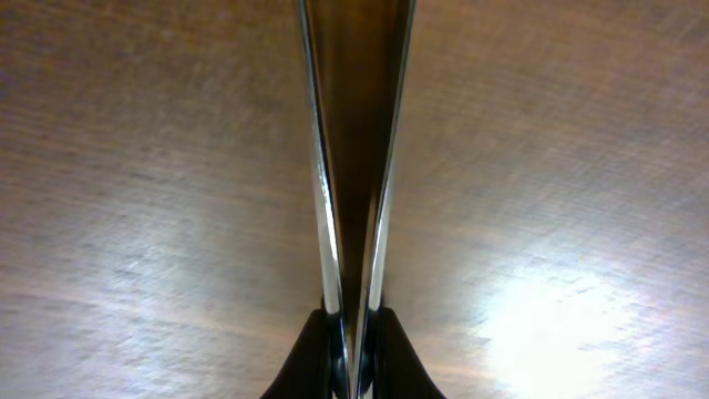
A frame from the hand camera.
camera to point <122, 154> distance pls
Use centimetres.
8.1
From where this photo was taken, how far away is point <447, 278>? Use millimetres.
93
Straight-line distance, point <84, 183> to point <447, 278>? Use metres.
0.091
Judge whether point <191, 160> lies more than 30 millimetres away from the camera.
Yes.
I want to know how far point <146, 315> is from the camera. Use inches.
3.9
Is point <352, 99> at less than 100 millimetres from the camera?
Yes.
